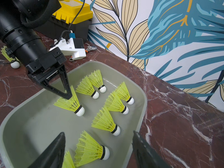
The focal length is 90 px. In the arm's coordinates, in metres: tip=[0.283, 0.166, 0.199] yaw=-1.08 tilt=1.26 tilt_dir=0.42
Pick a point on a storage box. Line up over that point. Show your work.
Storage box: at (36, 127)
Spot straight below the gripper: (84, 161)
Error right in the image ≈ -0.131 m
Error up in the image ≈ 0.067 m
Image right, in the arm's axes = (cos(yaw), sin(yaw)) = (cos(-1.08), sin(-1.08)) = (0.471, -0.882)
Image up, in the arm's axes = (-sin(yaw), cos(yaw)) = (0.882, 0.471)
Move = error right × image right + error up × image up = -0.131 × (0.471, -0.882) + 0.067 × (0.882, 0.471) = (-0.003, 0.147) m
New position = tip + move = (0.283, 0.166) + (-0.003, 0.147) = (0.280, 0.313) m
Length of the move = √((-0.003)² + 0.147²) = 0.147 m
Lined up before moving (within 0.02 m)? 0.147 ≥ 0.02, so no
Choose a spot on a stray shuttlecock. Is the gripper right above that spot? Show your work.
Stray shuttlecock: at (15, 63)
Spot straight below the gripper: (84, 161)
Error right in the image ≈ -0.285 m
Error up in the image ≈ 0.261 m
Image right, in the arm's axes = (cos(yaw), sin(yaw)) = (cos(-1.08), sin(-1.08)) = (0.471, -0.882)
Image up, in the arm's axes = (-sin(yaw), cos(yaw)) = (0.882, 0.471)
Move = error right × image right + error up × image up = -0.285 × (0.471, -0.882) + 0.261 × (0.882, 0.471) = (0.096, 0.374) m
New position = tip + move = (0.283, 0.166) + (0.096, 0.374) = (0.379, 0.540) m
Length of the move = √(0.096² + 0.374²) = 0.386 m
Lined up (within 0.02 m)? 0.386 ≥ 0.02, so no
